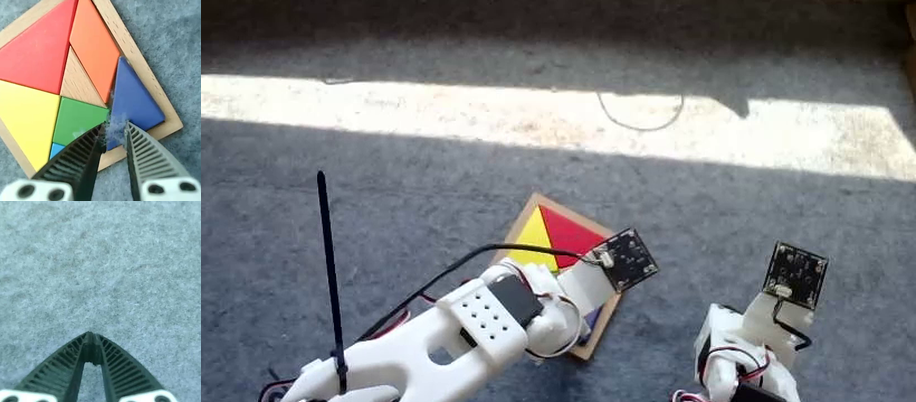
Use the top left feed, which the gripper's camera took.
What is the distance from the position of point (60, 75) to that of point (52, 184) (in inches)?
3.08

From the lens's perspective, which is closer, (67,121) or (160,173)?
(160,173)

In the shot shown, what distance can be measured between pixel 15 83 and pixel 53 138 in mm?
48

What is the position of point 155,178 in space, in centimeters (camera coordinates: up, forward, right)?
(-3.3, 7.9, 2.3)

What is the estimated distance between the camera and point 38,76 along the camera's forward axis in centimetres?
13.7

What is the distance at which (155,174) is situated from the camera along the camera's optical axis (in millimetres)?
81

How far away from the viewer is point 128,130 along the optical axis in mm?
116

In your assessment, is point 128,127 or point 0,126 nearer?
point 128,127

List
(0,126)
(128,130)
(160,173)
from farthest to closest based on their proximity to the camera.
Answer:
(0,126), (128,130), (160,173)

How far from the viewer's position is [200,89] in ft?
0.414

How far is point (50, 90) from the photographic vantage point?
137 millimetres

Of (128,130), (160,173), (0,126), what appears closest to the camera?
(160,173)

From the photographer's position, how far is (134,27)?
130mm

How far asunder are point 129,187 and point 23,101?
100 millimetres

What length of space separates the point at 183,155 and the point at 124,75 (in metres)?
0.071

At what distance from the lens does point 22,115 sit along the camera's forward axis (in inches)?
5.56

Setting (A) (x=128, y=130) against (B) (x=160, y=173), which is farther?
(A) (x=128, y=130)

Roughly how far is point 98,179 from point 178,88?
90 millimetres

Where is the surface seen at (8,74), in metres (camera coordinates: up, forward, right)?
(0.019, 0.141, -0.066)

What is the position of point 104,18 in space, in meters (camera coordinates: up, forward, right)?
(0.054, 0.127, 0.002)

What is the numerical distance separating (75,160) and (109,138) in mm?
36

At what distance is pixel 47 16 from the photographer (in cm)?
13.3

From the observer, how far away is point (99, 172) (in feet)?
0.474
